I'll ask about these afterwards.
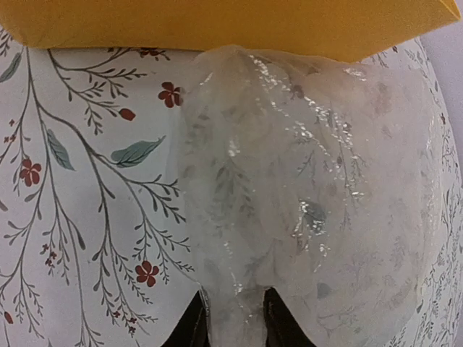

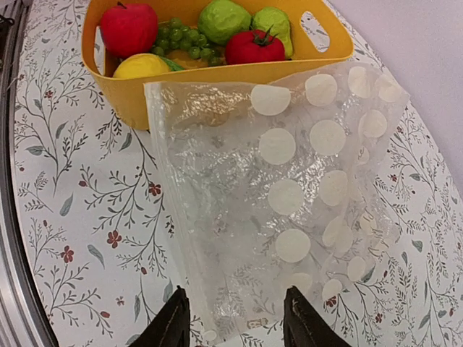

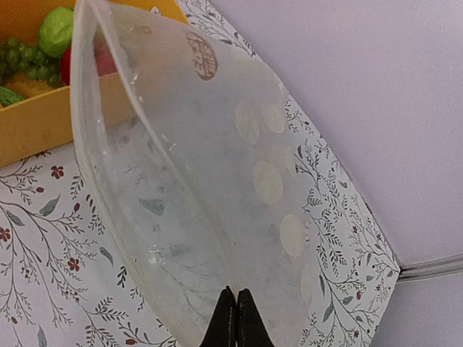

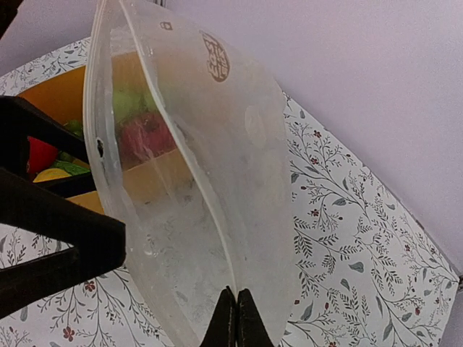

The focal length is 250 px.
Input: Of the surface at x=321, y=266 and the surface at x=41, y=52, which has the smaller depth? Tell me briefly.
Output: I'd say the surface at x=321, y=266.
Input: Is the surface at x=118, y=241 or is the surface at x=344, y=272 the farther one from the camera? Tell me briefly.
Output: Farther: the surface at x=344, y=272
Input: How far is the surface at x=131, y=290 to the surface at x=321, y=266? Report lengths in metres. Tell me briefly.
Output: About 0.27 m.
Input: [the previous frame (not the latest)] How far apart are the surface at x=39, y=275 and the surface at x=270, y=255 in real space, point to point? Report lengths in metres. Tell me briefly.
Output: Close to 0.28 m.
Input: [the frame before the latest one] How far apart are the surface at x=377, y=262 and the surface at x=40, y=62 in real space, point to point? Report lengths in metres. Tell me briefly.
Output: Around 0.67 m.
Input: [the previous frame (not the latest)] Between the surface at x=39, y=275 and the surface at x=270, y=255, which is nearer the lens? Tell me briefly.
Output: The surface at x=39, y=275 is closer.
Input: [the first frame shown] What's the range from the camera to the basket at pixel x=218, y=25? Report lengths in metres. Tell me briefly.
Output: Around 0.11 m.
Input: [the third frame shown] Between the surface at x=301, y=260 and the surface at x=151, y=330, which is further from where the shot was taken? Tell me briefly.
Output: The surface at x=301, y=260.
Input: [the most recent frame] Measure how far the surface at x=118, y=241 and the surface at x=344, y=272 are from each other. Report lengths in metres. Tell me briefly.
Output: It comes to 0.37 m.
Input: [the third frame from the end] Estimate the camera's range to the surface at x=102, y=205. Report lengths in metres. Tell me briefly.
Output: It's 0.25 m away.
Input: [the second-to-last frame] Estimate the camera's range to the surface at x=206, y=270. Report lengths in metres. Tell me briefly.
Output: Looks like 0.27 m.
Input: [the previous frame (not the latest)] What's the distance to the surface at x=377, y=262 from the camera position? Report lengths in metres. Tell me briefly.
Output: I'd say 0.43 m.
